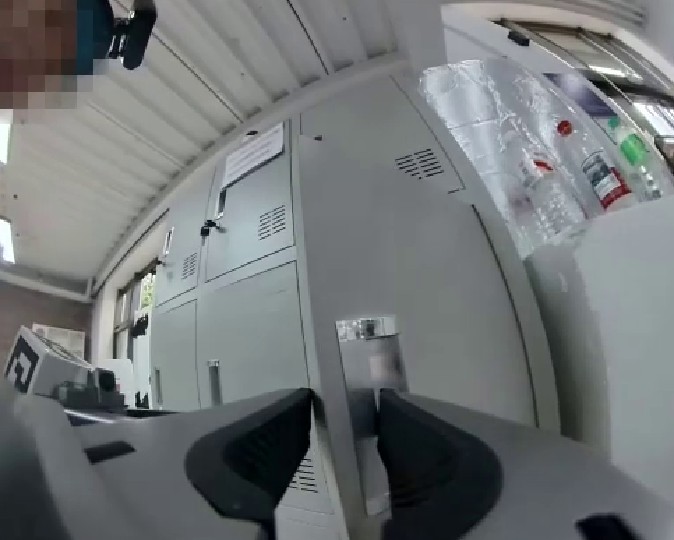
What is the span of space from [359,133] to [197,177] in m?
1.770

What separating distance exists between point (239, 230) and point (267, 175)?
15.0cm

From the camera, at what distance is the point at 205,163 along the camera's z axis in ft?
4.860

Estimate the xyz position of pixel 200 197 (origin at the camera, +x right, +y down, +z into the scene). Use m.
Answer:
(-0.438, -0.237, 0.602)

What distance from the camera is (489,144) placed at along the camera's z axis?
1.155 feet

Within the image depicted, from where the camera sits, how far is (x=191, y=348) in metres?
0.416

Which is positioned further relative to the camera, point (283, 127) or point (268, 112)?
point (268, 112)

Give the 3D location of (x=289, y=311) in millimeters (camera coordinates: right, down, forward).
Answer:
(-78, 67, 333)

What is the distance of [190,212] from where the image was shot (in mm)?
600

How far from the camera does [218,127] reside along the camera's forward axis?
4.646ft

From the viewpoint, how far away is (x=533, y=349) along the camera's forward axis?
0.597 ft

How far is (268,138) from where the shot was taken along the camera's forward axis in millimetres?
533

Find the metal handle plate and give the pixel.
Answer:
(369,332)

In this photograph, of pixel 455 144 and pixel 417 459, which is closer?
pixel 417 459

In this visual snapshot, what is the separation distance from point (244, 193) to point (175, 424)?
1.757 ft

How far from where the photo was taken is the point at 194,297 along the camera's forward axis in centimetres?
45.9

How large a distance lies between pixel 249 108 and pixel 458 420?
1.945m

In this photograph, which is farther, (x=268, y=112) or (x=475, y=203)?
(x=268, y=112)
